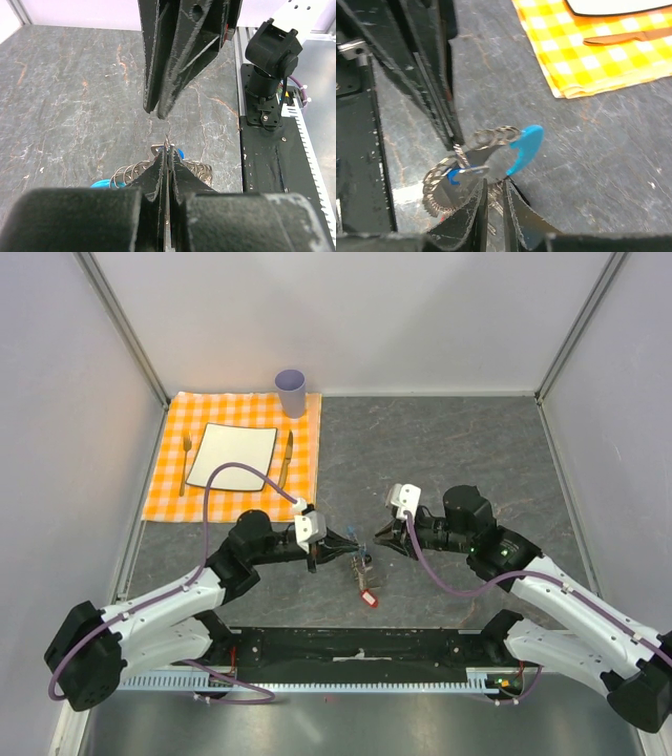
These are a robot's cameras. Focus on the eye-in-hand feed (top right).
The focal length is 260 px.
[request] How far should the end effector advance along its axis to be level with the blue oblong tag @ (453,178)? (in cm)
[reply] I'd say 2.1 cm.
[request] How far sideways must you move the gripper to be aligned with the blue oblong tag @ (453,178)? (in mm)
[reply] It comes to 29 mm to the left.
